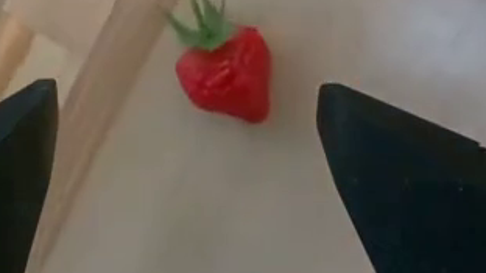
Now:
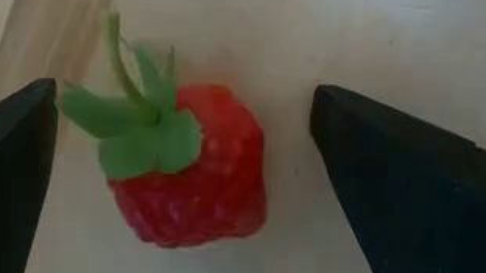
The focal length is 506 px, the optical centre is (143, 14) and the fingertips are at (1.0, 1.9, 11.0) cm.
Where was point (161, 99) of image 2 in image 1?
[214, 26]
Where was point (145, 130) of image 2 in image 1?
[202, 40]
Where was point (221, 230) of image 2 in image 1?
[240, 110]
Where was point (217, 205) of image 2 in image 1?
[239, 93]
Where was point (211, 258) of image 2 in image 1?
[231, 134]
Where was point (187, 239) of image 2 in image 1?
[217, 107]
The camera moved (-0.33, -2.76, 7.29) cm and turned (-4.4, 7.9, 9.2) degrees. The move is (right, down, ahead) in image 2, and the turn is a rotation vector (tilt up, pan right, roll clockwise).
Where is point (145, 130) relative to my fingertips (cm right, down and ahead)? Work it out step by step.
Match in image 1: (202, 40)
Lens distortion: small
Without the rotation = (202, 40) rotated by (4.4, -7.9, -9.2) degrees = (132, -3)
Parallax in y = -3 - 130 = -133 px
Pixels from centre = -3 - 14 = -17 px
Depth = (focal length * move down - pixels from centre * move ahead) / parallax = (506 * (-2.76) - (-17) * 7.29) / (-133) = (-1396.56 - (-123.93)) / (-133) = -1272.63 / (-133) = 9.6 cm
Right of the camera = (x - centre x) * depth / focal length = (145 - 143) * 9.6 / 506 = 0.0 cm
Down from the camera = (y - centre y) * depth / focal length = (130 - 14) * 9.6 / 506 = 2.2 cm
From the fingertips = (right, down, depth) - fingertips = (0.0, 2.2, 9.6) - (1.0, 1.9, 11.0) = (-1.0, 0.3, -1.4) cm
Between the fingers? yes
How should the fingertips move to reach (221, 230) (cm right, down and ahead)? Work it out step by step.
Match in image 1: (240, 110)
Lens distortion: small
Without the rotation = (240, 110) rotated by (4.4, -7.9, -9.2) degrees = (179, 58)
Parallax in y = 58 - 230 = -172 px
Pixels from centre = 58 - 14 = 44 px
Depth = (focal length * move down - pixels from centre * move ahead) / parallax = (506 * (-2.76) - 44 * 7.29) / (-172) = (-1396.56 - 320.76) / (-172) = -1717.32 / (-172) = 10.0 cm
Right of the camera = (x - centre x) * depth / focal length = (221 - 143) * 10.0 / 506 = 1.5 cm
Down from the camera = (y - centre y) * depth / focal length = (230 - 14) * 10.0 / 506 = 4.3 cm
From the fingertips = (right, down, depth) - fingertips = (1.5, 4.3, 10.0) - (1.0, 1.9, 11.0) = (0.5, 2.4, -1.0) cm
Between the fingers? no
